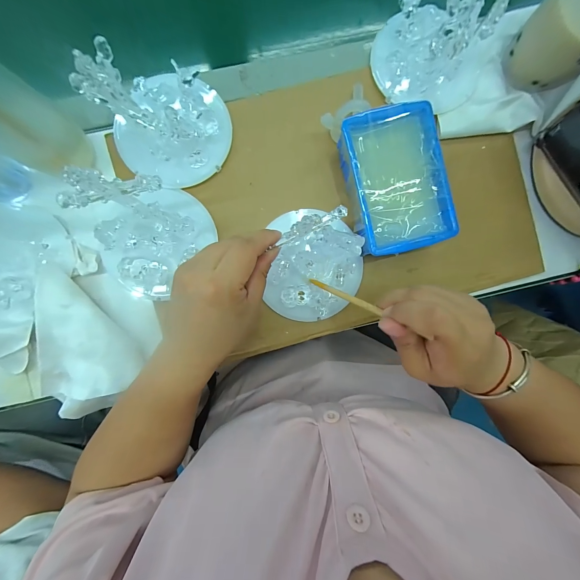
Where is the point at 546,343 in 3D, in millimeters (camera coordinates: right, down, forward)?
(553, 116, 565)

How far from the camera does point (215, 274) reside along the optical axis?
0.601 feet

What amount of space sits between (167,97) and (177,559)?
42.2 cm

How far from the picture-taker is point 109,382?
0.306m

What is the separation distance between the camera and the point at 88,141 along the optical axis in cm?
29.4

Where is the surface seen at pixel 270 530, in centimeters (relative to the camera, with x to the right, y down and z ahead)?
(-1.3, 15.3, 16.7)

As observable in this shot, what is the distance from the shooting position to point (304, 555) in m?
0.158

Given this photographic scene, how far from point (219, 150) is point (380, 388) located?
1.176 ft

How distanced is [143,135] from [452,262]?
0.391m

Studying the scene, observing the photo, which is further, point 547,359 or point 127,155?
point 547,359

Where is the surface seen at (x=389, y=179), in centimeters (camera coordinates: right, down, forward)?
(10.3, -11.4, 27.1)

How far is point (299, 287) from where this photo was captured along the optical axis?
0.998 ft

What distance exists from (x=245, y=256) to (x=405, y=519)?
0.206 metres

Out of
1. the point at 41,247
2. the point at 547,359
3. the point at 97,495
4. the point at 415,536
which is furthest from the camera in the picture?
the point at 547,359

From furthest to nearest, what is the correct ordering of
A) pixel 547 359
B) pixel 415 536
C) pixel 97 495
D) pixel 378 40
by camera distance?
pixel 547 359 > pixel 378 40 > pixel 97 495 > pixel 415 536

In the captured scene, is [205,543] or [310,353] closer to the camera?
[205,543]

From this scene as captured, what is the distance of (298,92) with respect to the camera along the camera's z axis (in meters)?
0.313

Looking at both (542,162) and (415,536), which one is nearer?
(415,536)

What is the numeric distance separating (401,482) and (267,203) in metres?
0.296

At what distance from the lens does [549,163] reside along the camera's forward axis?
310 mm

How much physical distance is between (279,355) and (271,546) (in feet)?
0.799

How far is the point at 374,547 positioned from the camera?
15.9 cm

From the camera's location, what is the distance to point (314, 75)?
12.49 inches
